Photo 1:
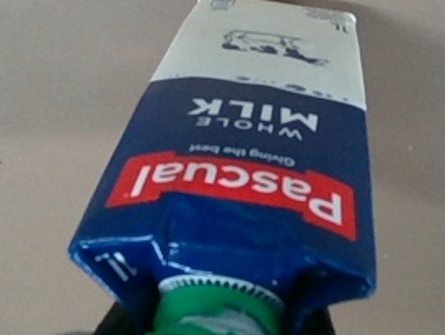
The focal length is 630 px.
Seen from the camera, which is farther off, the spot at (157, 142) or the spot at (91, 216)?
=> The spot at (157, 142).
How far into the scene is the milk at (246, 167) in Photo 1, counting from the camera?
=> 15.0 centimetres.
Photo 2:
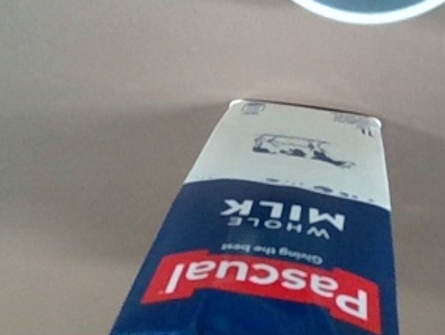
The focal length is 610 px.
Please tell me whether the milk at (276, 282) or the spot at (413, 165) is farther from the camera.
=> The spot at (413, 165).
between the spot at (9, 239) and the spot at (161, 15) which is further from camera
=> The spot at (9, 239).
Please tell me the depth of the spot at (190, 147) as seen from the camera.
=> 31.2 centimetres.
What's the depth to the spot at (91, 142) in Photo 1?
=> 37.4 centimetres.
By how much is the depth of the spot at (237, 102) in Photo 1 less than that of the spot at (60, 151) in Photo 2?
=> 14.3 centimetres.
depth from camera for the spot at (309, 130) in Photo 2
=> 24.9 centimetres.
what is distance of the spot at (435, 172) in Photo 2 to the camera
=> 30.1 centimetres.
